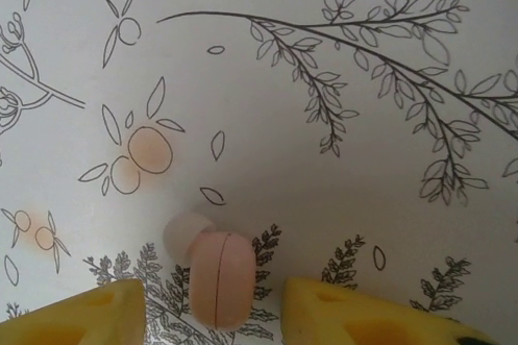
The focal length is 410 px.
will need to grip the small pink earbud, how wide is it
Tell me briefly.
The breadth of the small pink earbud is about 16 millimetres.
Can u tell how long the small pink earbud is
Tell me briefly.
The real-world length of the small pink earbud comes to approximately 27 millimetres.
